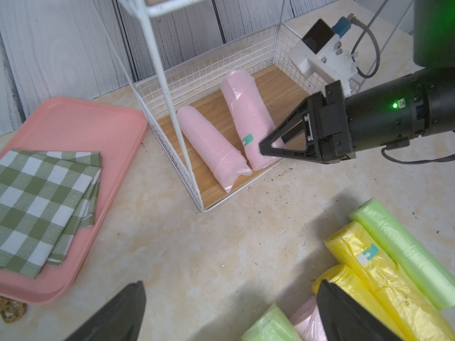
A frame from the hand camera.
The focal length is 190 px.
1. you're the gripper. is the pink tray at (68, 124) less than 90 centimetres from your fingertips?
Yes.
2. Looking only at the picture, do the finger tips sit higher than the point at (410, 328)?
Yes.
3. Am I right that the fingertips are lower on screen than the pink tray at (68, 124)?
Yes.
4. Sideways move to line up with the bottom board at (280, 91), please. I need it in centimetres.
Right: 10.9 centimetres.
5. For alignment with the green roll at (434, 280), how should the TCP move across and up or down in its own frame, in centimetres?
Right: 23.2 centimetres, down: 10.0 centimetres.
